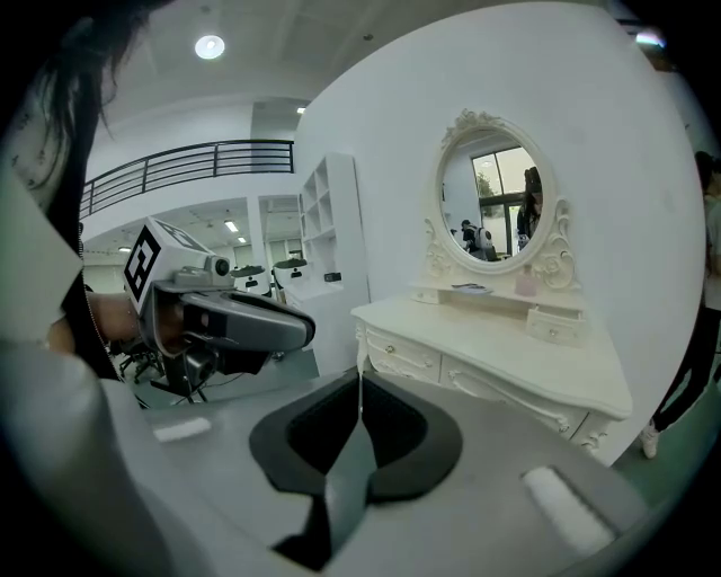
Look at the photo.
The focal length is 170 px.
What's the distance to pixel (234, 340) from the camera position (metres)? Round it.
About 0.10 metres.

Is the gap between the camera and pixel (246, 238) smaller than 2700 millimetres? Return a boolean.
False

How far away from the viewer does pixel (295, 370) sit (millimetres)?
About 1591 millimetres.

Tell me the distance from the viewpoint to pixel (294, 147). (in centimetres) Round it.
About 283 centimetres.

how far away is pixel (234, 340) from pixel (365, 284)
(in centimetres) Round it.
About 139 centimetres.

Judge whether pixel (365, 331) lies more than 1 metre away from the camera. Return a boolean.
False

